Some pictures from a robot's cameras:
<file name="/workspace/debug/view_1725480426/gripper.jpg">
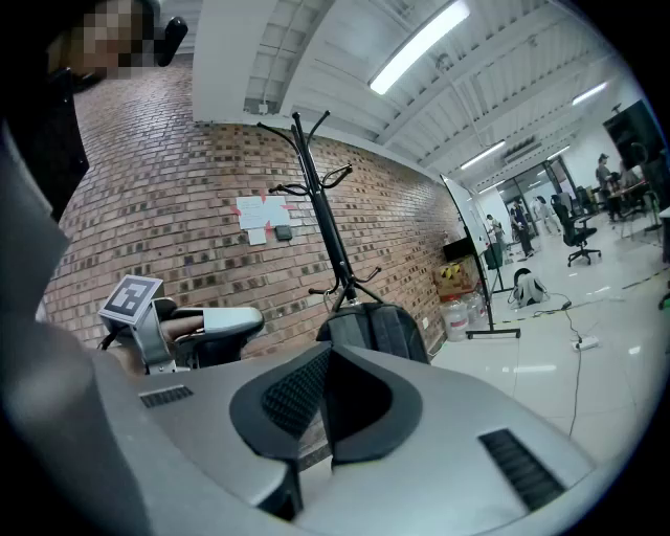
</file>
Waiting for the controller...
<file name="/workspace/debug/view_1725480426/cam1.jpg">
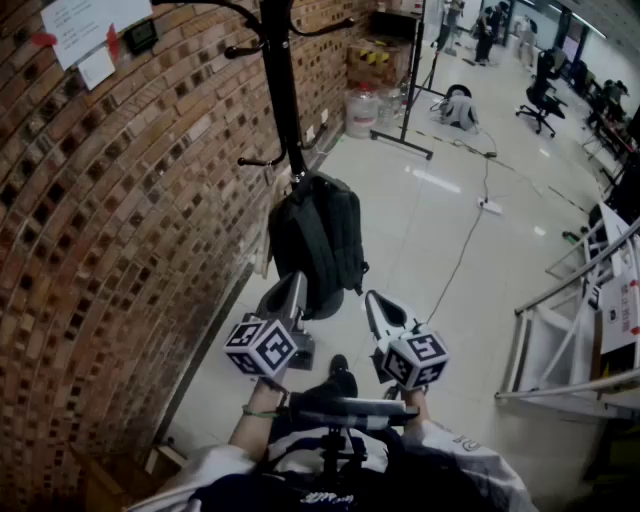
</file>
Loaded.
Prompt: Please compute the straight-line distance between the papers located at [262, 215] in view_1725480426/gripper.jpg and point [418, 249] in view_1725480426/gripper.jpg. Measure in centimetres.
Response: 148.8cm.

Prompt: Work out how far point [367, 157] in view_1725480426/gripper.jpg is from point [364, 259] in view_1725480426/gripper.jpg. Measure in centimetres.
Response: 125.6cm.

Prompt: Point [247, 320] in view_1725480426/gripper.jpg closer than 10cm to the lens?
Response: No.

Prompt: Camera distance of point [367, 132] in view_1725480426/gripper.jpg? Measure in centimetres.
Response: 168.8cm.

